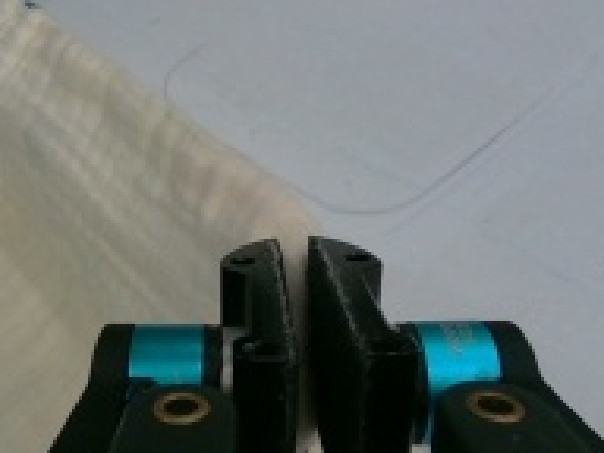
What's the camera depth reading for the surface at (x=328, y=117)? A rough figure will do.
27 cm.

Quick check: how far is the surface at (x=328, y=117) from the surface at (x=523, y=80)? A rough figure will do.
7 cm.

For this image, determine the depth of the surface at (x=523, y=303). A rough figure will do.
21 cm.

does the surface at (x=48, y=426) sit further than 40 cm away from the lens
Nope.

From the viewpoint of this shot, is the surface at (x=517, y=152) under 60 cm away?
Yep.

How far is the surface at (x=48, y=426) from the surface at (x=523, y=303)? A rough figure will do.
15 cm.

